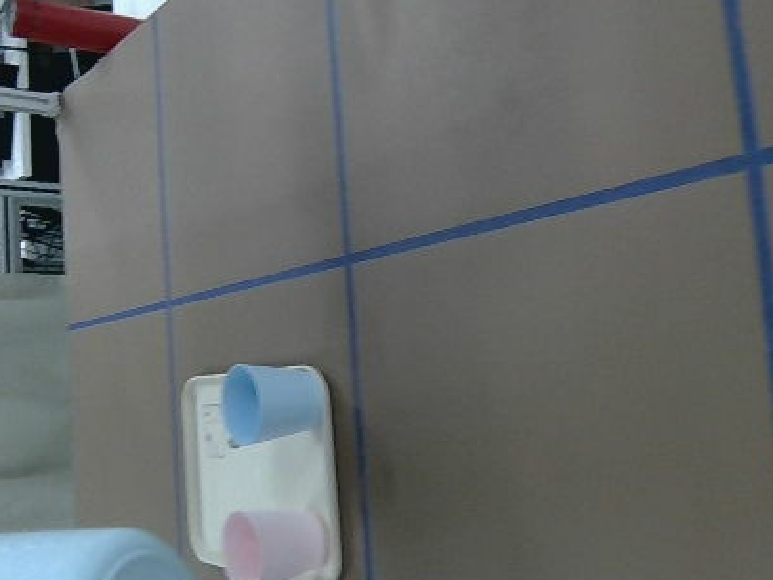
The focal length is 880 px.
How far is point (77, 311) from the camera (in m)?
1.456
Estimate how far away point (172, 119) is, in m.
1.161
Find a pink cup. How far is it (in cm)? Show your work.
Location: (271, 546)
Edge pixels: (224, 552), (327, 552)
Apparent size = 327 − 224 = 103 px
Physical size ≈ 10.1 cm
Distance from the camera = focal length × physical size ÷ apparent size = 880 × 10.1 ÷ 103 = 86.3 cm
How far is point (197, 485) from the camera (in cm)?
109.1
